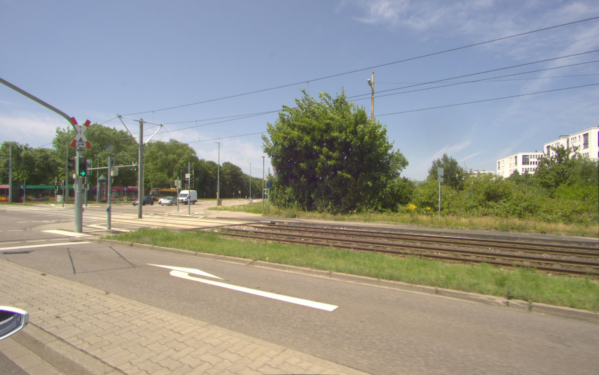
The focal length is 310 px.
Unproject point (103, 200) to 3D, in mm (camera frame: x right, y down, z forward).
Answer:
(-37637, 1284, 58660)

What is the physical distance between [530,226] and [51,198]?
250 ft

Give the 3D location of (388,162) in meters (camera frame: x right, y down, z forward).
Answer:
(6.95, -2.29, 23.95)

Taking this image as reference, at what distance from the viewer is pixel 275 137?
27550 millimetres

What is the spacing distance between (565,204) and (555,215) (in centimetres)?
129

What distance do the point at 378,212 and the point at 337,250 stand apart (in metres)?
13.8

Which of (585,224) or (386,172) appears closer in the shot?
(585,224)

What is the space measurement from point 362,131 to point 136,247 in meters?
17.1

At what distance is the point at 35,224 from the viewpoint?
52.4 ft

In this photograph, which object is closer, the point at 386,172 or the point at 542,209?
the point at 542,209

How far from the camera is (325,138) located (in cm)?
2417

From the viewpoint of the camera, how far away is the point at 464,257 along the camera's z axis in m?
9.71

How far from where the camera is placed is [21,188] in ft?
193

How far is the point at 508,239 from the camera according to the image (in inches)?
511

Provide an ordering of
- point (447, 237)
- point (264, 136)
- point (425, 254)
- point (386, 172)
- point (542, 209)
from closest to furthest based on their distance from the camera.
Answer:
1. point (425, 254)
2. point (447, 237)
3. point (542, 209)
4. point (386, 172)
5. point (264, 136)

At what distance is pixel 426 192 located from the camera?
22727mm

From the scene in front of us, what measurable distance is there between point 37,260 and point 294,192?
21592mm

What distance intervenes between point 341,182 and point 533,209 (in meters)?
12.9

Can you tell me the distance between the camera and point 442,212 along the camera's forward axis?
21308mm

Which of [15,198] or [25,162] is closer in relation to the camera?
[15,198]

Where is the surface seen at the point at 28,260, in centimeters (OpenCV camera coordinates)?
(-614, 147, 693)

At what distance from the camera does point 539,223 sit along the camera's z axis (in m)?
17.2

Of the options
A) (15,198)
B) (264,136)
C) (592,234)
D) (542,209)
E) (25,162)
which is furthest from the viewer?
(25,162)
